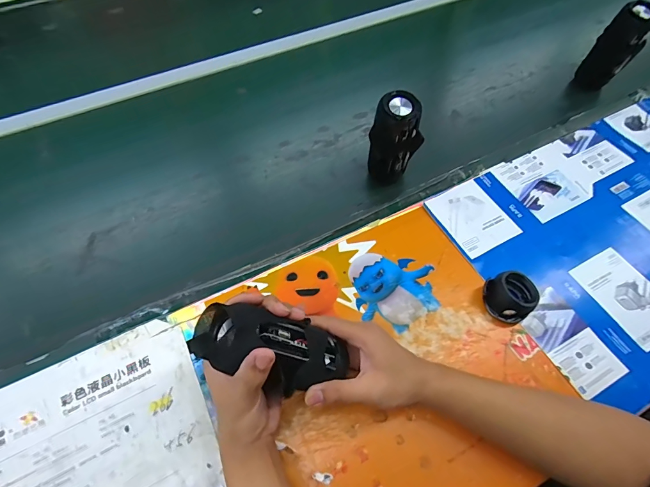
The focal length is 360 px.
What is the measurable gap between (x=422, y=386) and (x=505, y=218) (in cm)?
32.3

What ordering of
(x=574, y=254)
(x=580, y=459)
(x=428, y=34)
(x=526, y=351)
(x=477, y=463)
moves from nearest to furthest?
(x=580, y=459) → (x=477, y=463) → (x=526, y=351) → (x=574, y=254) → (x=428, y=34)

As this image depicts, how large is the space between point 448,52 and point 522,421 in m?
1.038

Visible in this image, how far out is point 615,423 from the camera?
35.6 cm

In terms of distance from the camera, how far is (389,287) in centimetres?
50.5

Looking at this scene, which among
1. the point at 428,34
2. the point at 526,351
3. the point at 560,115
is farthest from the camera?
the point at 428,34

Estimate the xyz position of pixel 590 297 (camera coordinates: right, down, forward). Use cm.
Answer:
(36.6, 7.5, 49.2)

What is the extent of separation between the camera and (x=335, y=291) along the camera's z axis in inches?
19.70

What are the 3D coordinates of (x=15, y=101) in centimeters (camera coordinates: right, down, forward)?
(-98.0, -44.9, 113.0)

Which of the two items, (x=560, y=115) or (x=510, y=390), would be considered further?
(x=560, y=115)

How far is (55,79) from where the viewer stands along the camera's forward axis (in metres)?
1.145

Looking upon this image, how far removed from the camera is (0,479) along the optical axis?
0.393 m

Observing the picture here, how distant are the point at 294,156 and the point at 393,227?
23.5 cm

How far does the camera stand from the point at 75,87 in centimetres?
119.1

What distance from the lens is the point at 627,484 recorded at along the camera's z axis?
1.089ft

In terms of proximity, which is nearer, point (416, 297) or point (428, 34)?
point (416, 297)

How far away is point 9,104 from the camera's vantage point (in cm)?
112.8

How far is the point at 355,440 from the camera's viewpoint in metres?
0.411

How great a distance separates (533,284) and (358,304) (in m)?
0.246

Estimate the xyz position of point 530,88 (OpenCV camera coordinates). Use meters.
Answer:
(0.435, -0.328, 0.754)

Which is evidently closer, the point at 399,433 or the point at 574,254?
the point at 399,433

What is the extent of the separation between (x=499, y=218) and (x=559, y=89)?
1.505ft

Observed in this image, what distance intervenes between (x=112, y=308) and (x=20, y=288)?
0.444ft
